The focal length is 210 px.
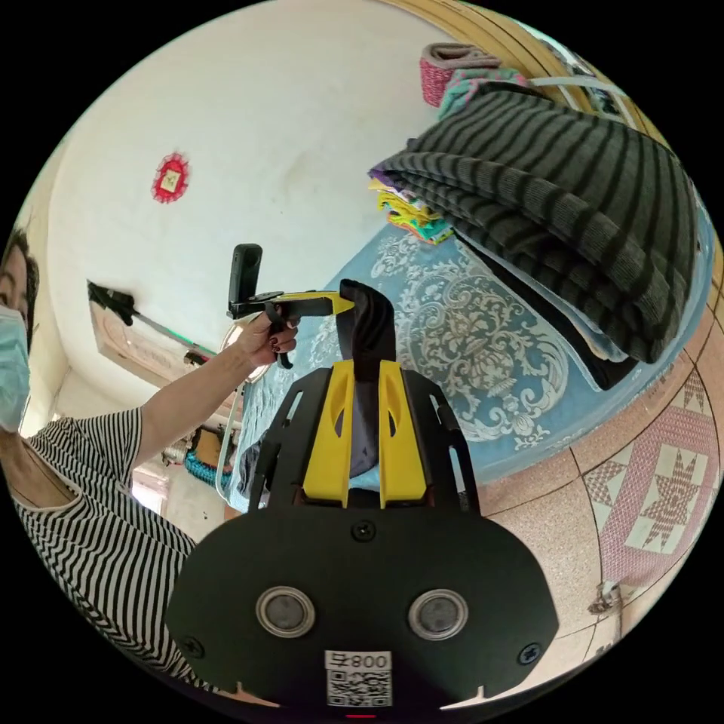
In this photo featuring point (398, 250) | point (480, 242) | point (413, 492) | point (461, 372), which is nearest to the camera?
point (413, 492)

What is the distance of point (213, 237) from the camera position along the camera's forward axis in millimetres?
728

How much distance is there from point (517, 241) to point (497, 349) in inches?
8.11

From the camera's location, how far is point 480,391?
1.008 ft

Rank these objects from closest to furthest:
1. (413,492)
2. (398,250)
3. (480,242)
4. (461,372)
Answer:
(413,492), (480,242), (461,372), (398,250)

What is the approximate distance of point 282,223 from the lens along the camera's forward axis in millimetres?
777

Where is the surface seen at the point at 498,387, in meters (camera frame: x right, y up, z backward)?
(0.206, -0.031, -0.289)

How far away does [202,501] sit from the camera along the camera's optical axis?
1.876 metres

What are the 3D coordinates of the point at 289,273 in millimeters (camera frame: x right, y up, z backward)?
(-373, 465, -956)

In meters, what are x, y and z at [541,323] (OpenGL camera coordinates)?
(0.284, 0.069, -0.264)

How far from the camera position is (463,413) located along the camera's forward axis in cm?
31.4

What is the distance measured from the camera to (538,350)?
0.258 meters

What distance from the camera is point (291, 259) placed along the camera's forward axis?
2.983ft

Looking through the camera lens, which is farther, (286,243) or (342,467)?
(286,243)

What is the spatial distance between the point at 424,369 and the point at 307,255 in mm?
837

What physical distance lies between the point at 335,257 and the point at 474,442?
973 mm

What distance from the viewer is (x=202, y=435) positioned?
1859mm

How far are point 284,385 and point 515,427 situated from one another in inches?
33.93

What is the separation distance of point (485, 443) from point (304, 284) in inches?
40.93

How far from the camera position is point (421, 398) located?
0.091 metres

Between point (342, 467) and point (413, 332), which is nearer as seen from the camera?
point (342, 467)

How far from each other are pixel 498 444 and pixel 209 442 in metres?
2.631

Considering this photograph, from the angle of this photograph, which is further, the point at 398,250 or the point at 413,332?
the point at 398,250
